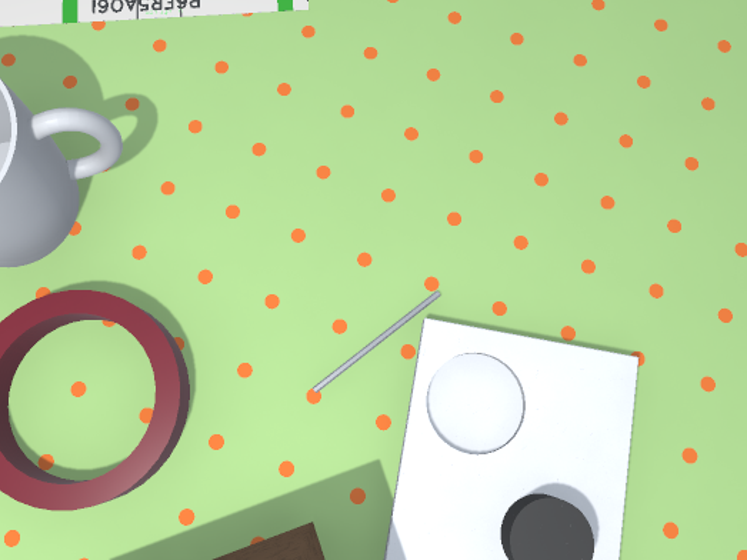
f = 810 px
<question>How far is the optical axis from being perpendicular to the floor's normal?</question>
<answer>80 deg</answer>
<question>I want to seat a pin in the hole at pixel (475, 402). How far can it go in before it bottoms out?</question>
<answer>0.6 centimetres</answer>
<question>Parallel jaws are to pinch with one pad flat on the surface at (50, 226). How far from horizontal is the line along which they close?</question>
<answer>6 deg</answer>
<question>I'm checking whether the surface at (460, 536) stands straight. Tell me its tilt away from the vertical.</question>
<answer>90 deg</answer>
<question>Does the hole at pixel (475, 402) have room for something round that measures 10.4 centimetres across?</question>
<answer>No</answer>
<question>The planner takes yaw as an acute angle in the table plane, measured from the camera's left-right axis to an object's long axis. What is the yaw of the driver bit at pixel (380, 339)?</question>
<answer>38 deg</answer>
